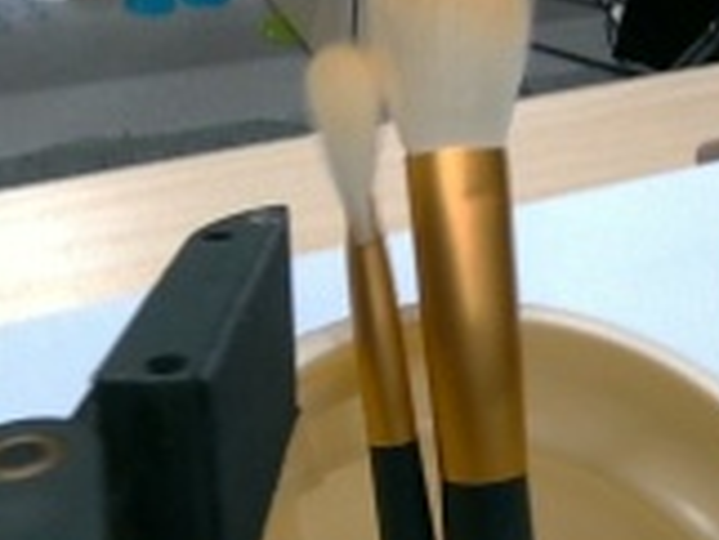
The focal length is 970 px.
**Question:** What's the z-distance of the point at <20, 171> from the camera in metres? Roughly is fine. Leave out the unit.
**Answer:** 1.5

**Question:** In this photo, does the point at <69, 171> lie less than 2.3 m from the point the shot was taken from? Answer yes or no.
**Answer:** yes

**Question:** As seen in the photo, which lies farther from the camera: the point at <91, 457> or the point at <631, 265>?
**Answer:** point at <631, 265>

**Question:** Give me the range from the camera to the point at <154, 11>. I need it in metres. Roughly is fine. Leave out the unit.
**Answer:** 2.0

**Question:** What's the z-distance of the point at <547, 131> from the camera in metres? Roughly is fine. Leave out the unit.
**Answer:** 0.4

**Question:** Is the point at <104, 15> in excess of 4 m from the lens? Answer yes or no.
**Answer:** no

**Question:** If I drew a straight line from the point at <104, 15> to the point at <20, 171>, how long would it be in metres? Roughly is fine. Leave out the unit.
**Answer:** 0.6

